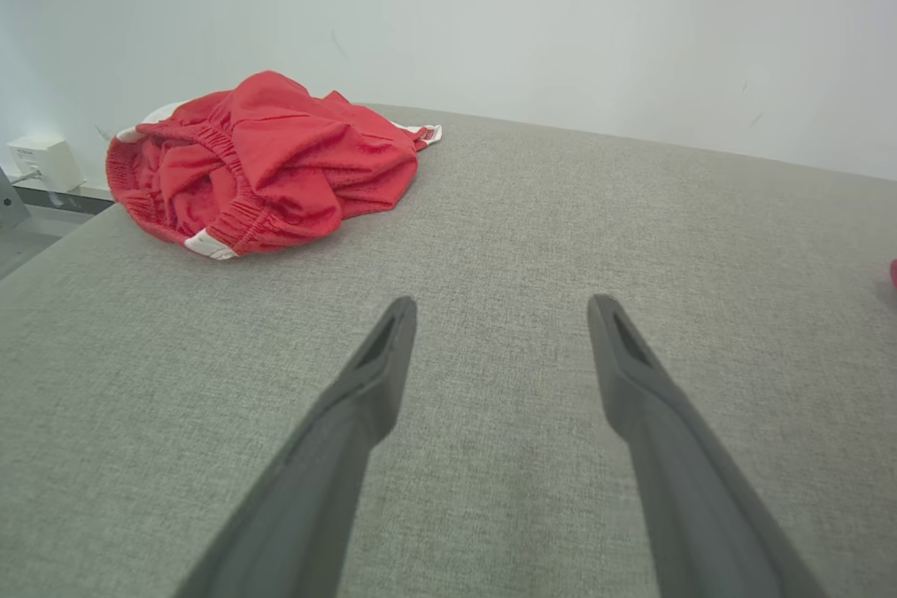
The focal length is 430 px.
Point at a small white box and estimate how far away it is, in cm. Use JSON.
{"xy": [41, 151], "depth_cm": 67.5}
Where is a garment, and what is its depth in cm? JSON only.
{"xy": [250, 165], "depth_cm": 22.8}
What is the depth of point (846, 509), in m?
0.16
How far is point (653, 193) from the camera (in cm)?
31.4
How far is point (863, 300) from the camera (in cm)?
24.0
